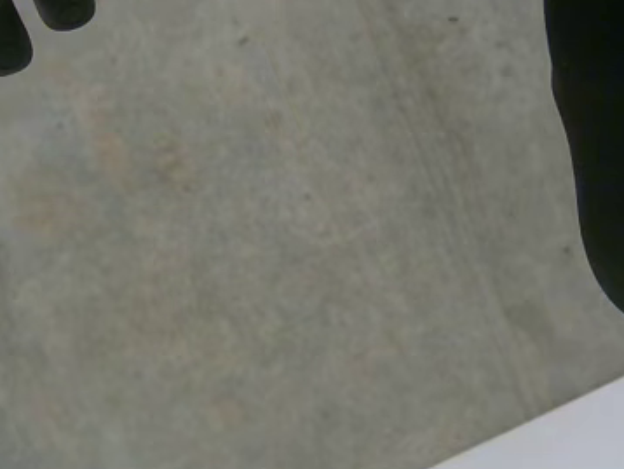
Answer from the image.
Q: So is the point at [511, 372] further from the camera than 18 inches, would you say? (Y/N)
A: Y.
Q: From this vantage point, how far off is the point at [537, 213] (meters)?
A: 0.741 meters, roughly.
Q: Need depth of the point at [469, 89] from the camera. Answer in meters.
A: The depth is 0.722 meters.
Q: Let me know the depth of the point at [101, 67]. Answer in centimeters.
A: I'd say 66.5 centimeters.
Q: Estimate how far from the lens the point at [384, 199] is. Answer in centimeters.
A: 71.6 centimeters, roughly.
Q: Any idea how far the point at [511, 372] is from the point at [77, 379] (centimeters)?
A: The distance is about 45.5 centimeters.
